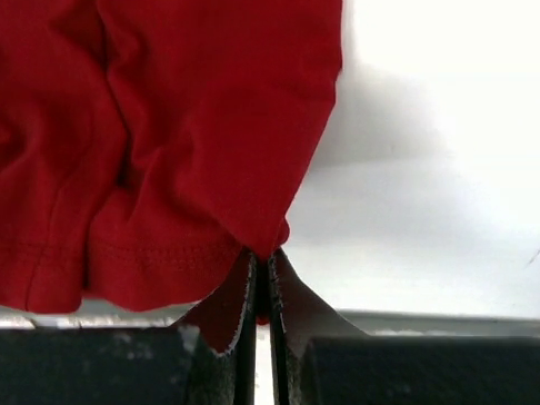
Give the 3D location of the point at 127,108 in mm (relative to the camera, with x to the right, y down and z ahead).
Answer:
(-69, -45, 210)

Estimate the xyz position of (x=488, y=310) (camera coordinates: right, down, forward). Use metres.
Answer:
(0.118, 0.059, 0.236)

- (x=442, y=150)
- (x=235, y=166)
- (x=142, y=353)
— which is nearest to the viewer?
(x=142, y=353)

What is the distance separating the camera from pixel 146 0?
0.20m

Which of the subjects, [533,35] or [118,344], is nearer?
[118,344]

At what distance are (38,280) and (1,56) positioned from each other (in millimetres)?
117

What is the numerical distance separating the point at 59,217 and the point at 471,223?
0.654ft

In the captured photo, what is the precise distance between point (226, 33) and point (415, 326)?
7.27 inches

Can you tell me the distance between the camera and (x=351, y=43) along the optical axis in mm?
202

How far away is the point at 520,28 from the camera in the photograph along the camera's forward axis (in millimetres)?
184

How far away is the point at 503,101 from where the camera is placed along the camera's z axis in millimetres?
196

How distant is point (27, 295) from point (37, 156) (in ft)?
0.22

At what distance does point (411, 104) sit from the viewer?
20.6cm

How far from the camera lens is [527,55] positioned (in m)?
0.19

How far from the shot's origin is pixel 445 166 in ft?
0.70

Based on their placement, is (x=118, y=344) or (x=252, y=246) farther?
(x=252, y=246)

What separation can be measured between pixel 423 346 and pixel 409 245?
0.684ft

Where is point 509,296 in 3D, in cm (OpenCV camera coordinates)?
(12.7, 5.0, 23.0)

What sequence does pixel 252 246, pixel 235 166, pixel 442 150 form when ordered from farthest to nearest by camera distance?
pixel 442 150 > pixel 235 166 > pixel 252 246

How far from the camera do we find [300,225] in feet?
0.79

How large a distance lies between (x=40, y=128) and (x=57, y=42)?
0.142 feet

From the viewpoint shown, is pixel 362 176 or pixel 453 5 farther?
pixel 362 176

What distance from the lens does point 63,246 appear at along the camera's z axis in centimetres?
19.7
